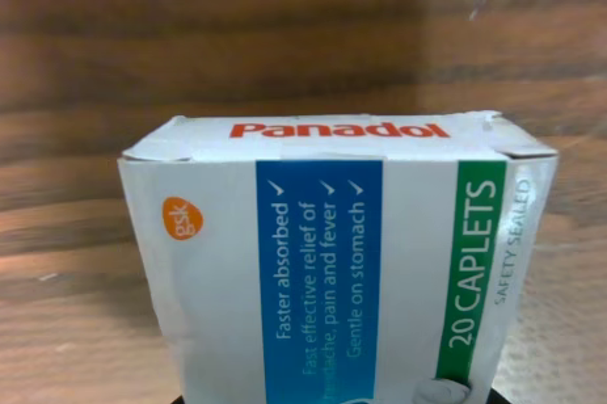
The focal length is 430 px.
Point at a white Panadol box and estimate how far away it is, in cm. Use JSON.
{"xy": [336, 228], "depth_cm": 5.3}
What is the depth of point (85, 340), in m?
0.106
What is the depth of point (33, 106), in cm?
8.4
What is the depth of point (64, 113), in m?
0.084
